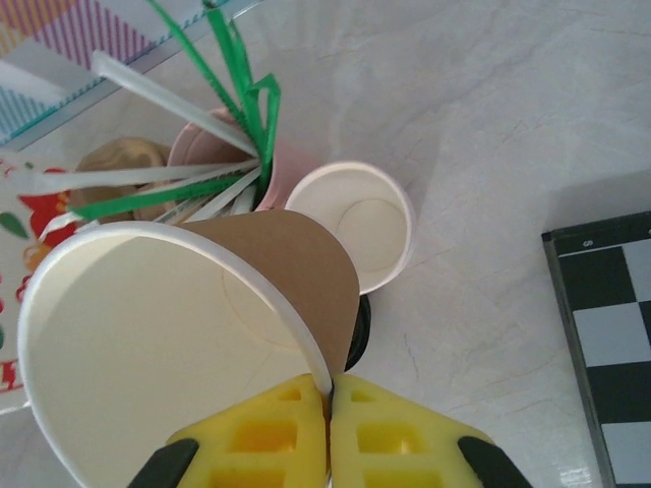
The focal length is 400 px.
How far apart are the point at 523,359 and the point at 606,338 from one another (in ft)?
0.224

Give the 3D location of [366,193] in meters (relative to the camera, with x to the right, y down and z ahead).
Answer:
(0.038, -0.043, 0.333)

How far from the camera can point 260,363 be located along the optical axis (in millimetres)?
167

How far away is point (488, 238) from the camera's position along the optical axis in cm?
34.2

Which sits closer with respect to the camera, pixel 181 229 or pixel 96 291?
pixel 181 229

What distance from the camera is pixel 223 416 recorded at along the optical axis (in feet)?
0.231

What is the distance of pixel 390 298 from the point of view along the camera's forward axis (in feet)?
1.206

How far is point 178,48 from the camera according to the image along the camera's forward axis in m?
0.469

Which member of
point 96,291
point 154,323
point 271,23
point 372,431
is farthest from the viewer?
point 271,23

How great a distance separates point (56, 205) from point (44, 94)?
0.252 meters

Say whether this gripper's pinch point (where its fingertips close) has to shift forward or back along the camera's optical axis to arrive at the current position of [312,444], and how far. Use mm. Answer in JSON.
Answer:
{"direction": "back", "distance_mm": 31}

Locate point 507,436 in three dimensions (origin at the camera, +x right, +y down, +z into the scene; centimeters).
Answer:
(15.6, 16.0, 33.2)

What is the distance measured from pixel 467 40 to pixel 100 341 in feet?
1.222

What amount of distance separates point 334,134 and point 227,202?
0.150 metres

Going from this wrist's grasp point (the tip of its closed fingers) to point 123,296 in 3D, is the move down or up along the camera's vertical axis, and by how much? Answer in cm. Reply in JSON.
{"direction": "up", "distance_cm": 1.9}

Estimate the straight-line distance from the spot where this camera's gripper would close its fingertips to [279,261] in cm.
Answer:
3.3

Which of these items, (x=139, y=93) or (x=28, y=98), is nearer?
(x=139, y=93)

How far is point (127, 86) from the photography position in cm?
26.1

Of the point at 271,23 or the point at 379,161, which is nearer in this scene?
the point at 379,161

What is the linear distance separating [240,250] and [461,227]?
301 millimetres

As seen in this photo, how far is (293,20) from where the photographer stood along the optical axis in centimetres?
41.1

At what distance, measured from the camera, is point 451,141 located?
0.356m

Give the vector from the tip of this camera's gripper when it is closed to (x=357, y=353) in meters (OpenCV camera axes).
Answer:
(0.028, 0.053, 0.232)

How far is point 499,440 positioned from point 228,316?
284mm

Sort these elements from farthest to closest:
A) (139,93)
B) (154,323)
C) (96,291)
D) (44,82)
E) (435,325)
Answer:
1. (44,82)
2. (435,325)
3. (139,93)
4. (154,323)
5. (96,291)

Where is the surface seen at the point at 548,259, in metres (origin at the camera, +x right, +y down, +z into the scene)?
(0.184, 0.012, 0.321)

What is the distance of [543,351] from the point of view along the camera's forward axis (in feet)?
1.067
